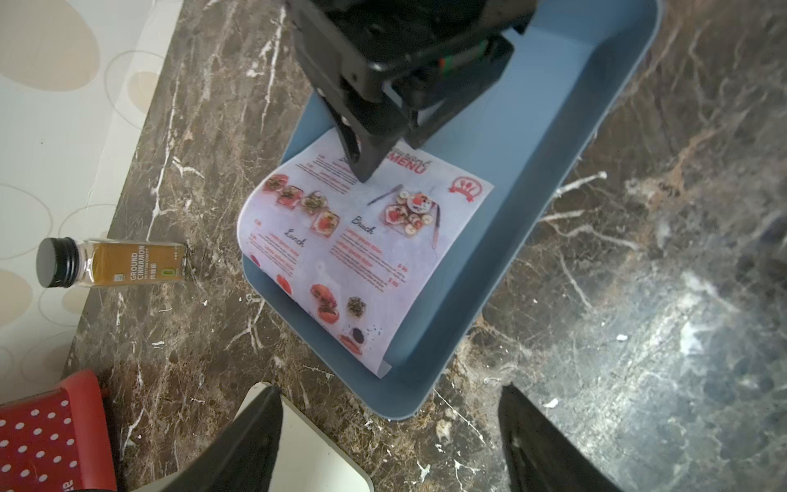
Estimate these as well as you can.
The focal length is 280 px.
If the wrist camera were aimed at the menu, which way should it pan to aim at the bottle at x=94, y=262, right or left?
Left
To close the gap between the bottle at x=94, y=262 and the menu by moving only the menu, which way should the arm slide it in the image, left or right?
Left
